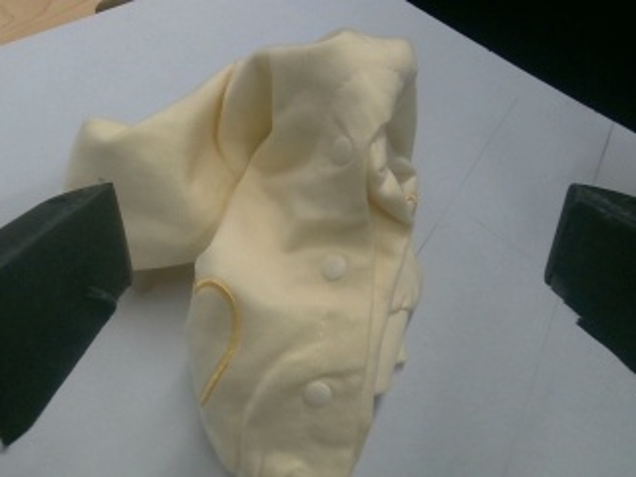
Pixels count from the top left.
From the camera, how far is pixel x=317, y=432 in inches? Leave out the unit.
5.7
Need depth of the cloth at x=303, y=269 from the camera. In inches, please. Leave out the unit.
6.2
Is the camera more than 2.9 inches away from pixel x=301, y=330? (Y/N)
Y
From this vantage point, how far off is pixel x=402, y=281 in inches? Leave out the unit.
8.8
